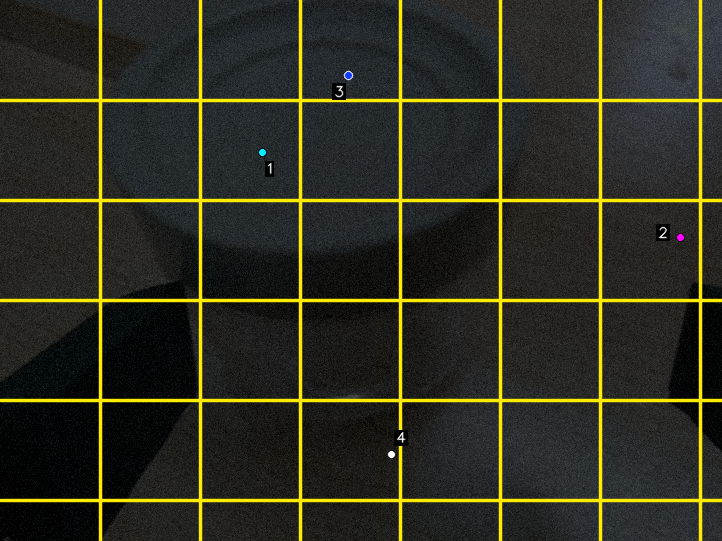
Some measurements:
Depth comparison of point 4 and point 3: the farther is point 4.
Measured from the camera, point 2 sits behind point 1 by 8.2 cm.
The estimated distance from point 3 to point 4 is 10.0 cm.
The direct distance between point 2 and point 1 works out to 16.1 cm.
